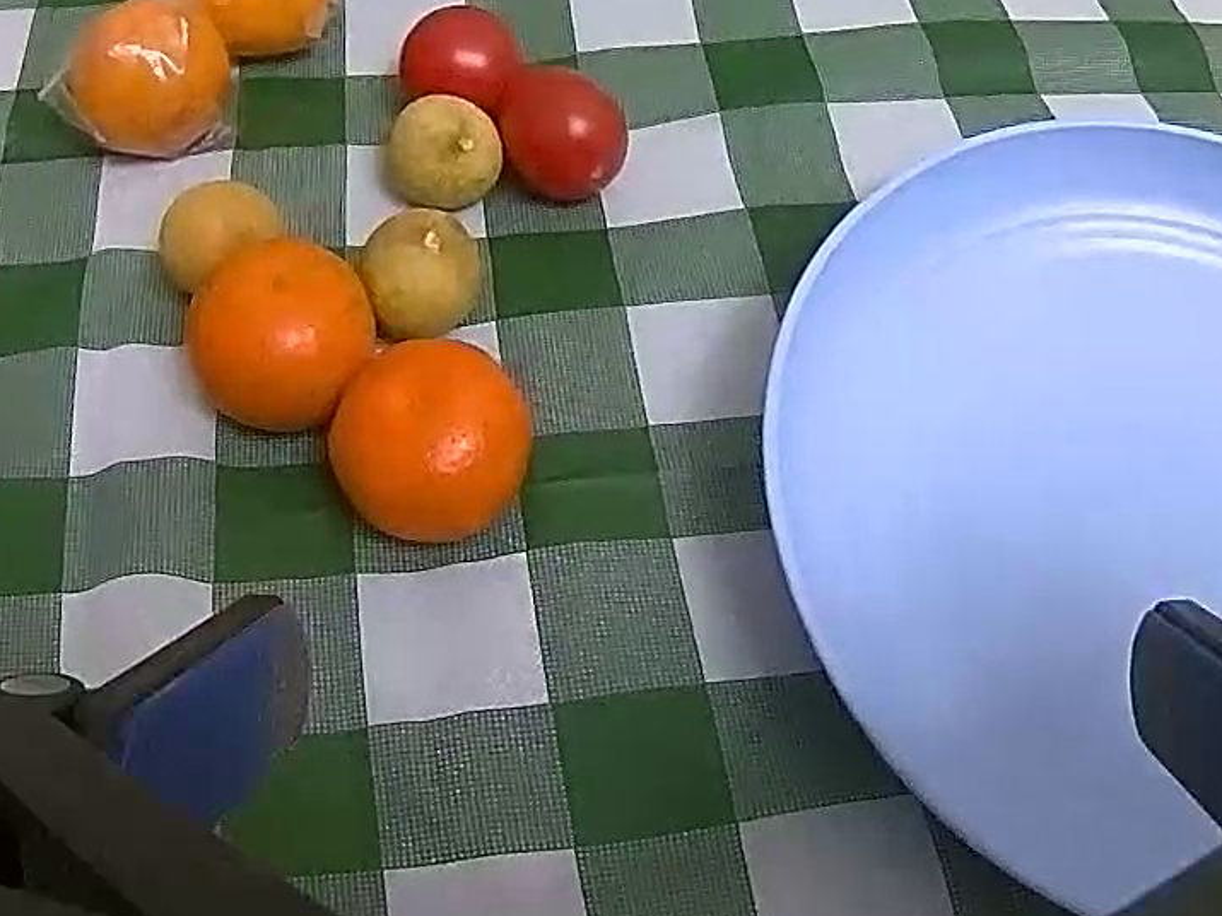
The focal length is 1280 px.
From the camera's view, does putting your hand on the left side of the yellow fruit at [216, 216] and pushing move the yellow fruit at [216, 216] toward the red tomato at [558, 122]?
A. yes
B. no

A

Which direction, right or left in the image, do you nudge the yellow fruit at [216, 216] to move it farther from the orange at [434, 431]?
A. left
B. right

A

